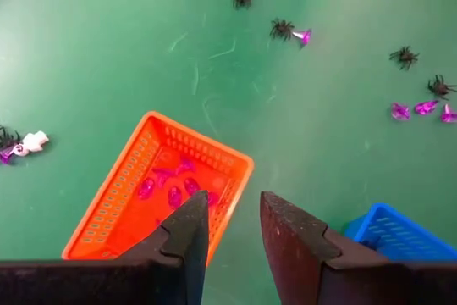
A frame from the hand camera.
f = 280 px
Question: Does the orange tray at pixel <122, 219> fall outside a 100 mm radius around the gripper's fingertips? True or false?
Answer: True.

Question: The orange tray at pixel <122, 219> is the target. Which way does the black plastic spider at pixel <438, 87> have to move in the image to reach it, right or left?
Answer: Left.

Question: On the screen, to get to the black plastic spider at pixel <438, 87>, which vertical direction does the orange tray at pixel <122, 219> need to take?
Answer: Up.

